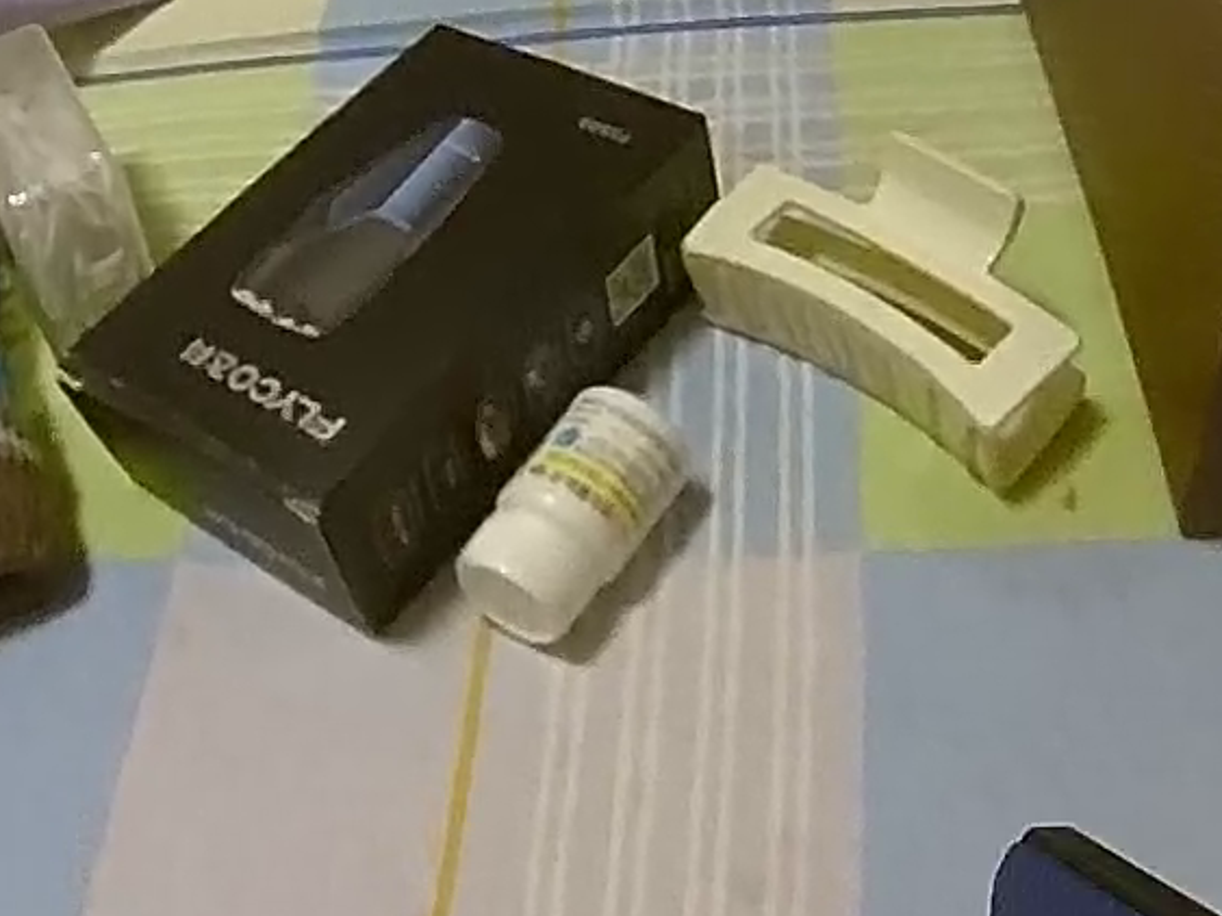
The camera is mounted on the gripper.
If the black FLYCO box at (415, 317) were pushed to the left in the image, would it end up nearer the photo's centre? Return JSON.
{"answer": "no"}
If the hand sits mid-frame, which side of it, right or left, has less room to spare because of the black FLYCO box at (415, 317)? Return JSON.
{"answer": "left"}
